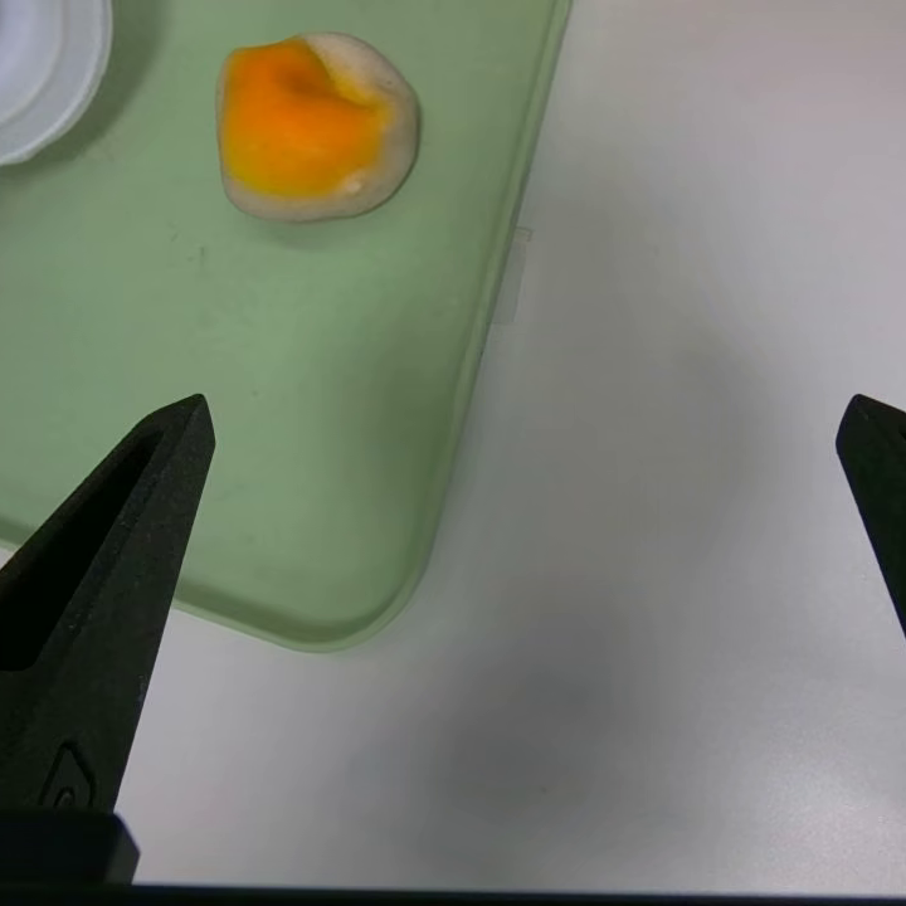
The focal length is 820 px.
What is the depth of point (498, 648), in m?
0.24
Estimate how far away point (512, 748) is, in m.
0.23
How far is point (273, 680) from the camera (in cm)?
25.6
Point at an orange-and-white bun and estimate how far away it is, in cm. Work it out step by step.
Position in the image: (313, 96)
Endpoints: (217, 136), (418, 116)
Size in pixels = √((418 - 217)² + (136 - 116)²) = 202 px
True size ≈ 5.9 cm
Depth = focal length · true size / size in pixels = 820 · 5.9 / 202 = 24.0 cm
